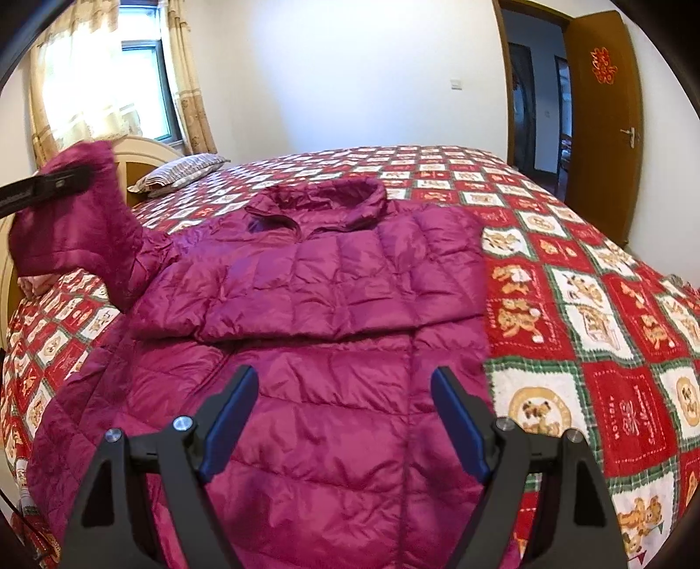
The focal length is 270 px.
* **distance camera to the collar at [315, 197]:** 44.3cm
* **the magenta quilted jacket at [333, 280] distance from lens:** 23.4cm
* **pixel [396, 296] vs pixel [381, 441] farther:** Pixel [396, 296]
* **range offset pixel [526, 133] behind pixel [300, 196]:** 209.3cm
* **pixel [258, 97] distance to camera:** 177.9cm
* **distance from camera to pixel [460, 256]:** 22.4cm
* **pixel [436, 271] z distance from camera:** 21.6cm
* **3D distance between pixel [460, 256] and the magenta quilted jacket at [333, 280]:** 11.7cm
